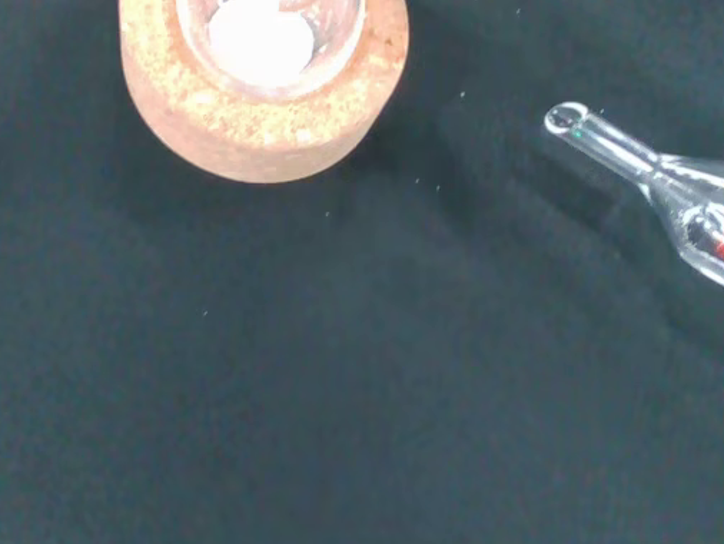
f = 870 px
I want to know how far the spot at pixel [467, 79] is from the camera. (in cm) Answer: Approximately 28.0 centimeters.
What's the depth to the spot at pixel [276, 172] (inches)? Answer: Approximately 9.8 inches.
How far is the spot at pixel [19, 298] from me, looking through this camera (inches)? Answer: Approximately 9.1 inches.
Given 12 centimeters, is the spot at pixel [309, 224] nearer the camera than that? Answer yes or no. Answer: No.
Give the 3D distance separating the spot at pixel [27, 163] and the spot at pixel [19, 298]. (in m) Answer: Approximately 0.037 meters.
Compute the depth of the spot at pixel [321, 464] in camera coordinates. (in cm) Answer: Approximately 24.1 centimeters.
